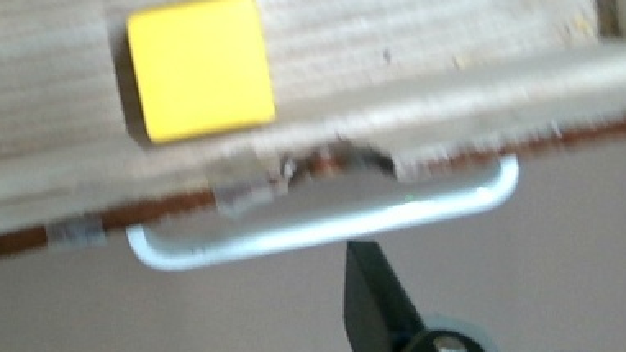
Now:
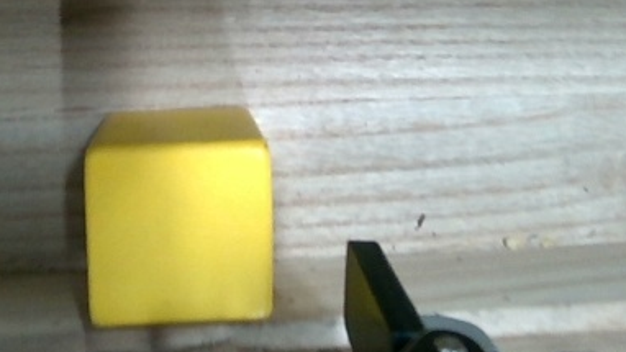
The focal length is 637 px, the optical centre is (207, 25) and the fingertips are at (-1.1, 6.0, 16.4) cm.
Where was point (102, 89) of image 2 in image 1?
out of view
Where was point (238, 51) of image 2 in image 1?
out of view
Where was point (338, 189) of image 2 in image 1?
[320, 40]
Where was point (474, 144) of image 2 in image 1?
out of view
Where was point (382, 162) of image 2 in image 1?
[350, 15]
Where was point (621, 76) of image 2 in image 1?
out of view
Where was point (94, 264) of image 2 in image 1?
[145, 97]
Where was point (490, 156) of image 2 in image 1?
out of view
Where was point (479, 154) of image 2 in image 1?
out of view
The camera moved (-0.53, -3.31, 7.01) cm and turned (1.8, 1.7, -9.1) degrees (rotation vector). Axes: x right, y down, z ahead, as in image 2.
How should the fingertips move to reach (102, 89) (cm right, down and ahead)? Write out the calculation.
Same point in image 1: out of view, so can't triangulate
Depth by eye ≈ 21.2 cm
Right of the camera = (x - centre x) × depth / focal length = (102 - 207) × 21.2 / 637 = -3.5 cm
Down from the camera = (y - centre y) × depth / focal length = (89 - 25) × 21.2 / 637 = 2.1 cm
From the fingertips = (right, down, depth) - fingertips = (-3.5, 2.1, 21.2) - (-1.1, 6.0, 16.4) = (-2.4, -3.9, 4.8) cm
Is that point where the fingertips would close? no
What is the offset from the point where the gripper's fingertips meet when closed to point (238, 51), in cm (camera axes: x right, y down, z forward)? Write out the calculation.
Same point in image 1: out of view, so can't triangulate
Depth by eye ≈ 21.4 cm
Right of the camera = (x - centre x) × depth / focal length = (238 - 207) × 21.4 / 637 = 1.0 cm
Down from the camera = (y - centre y) × depth / focal length = (51 - 25) × 21.4 / 637 = 0.9 cm
From the fingertips = (right, down, depth) - fingertips = (1.0, 0.9, 21.4) - (-1.1, 6.0, 16.4) = (2.1, -5.1, 5.0) cm
Is that point where the fingertips would close? no
